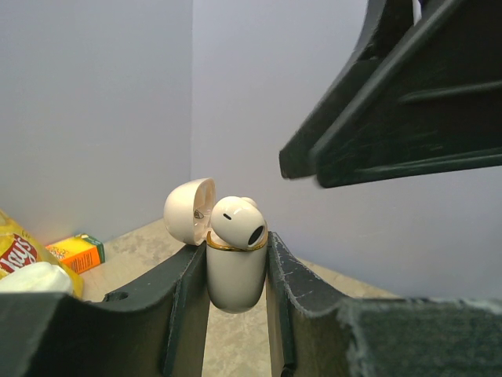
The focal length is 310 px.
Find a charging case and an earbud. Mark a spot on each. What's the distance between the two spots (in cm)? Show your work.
Charging case: pixel (236, 270), depth ≈ 10.9 cm
Earbud: pixel (238, 221), depth ≈ 10.4 cm
Gap in the image plane ≈ 1.8 cm
Depth gap = 10.9 − 10.4 = 0.5 cm
Total distance = √(gap in the image plane² + depth gap²) = √(1.8² + 0.5²) = 1.9 cm
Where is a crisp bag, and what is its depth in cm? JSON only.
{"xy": [21, 250], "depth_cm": 45.1}
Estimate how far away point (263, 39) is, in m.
0.706
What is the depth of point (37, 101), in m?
0.537
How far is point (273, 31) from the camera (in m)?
0.690
